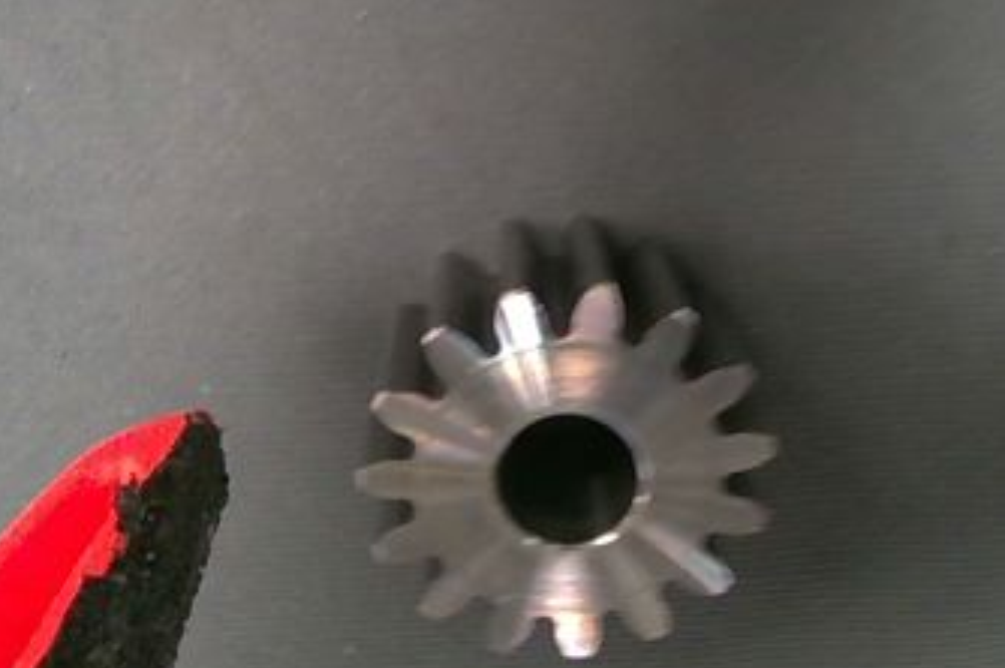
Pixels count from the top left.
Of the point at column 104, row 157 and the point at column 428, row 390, the point at column 104, row 157 is lower.
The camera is 0.128m above the table.
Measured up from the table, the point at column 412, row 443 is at 0.023m.
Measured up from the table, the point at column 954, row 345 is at 0.000m.
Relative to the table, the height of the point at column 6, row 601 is 0.063m.
